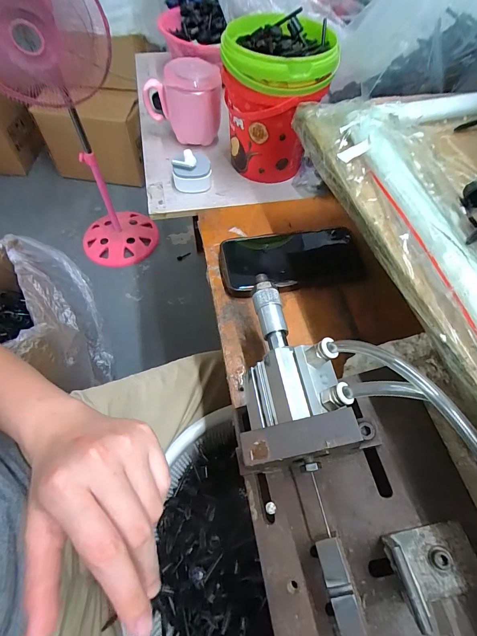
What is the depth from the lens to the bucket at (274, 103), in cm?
42.6
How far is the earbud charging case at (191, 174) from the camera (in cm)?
44.9
